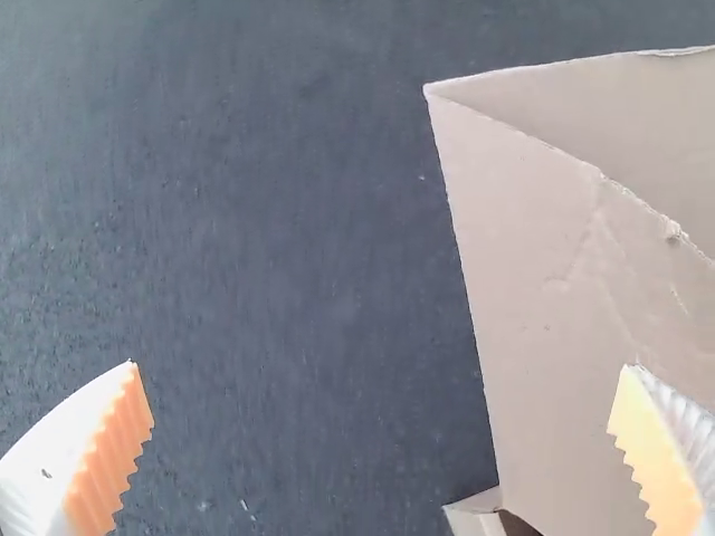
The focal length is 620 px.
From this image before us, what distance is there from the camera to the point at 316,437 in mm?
266

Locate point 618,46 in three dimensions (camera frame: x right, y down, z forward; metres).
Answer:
(0.158, -0.158, 0.362)

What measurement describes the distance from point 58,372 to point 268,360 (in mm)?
112

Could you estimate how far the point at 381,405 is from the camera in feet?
0.89

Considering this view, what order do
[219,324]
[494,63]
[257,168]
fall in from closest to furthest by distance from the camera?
[219,324] < [257,168] < [494,63]

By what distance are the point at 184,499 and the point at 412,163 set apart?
20.3 cm

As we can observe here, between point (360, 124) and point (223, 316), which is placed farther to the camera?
point (360, 124)

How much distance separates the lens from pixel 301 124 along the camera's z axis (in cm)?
32.3

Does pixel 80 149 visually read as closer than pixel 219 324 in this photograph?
No

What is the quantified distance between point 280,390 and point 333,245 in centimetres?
7.5

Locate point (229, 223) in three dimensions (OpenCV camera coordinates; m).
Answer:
(-0.078, -0.028, 0.299)

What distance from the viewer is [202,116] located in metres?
0.32

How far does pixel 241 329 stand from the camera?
0.28m

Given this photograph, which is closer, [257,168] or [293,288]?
[293,288]

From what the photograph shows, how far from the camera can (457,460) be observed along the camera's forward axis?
0.27 metres

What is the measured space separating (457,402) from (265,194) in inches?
5.49

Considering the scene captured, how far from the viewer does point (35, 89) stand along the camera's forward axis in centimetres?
32.8

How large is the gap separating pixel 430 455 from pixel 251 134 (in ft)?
0.62

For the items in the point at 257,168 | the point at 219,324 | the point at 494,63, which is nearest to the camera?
the point at 219,324

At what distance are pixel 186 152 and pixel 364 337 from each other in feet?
0.46

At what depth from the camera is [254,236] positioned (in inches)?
11.72

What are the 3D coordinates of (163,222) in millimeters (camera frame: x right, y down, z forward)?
(-114, -29, 298)

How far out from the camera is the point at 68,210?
0.30m
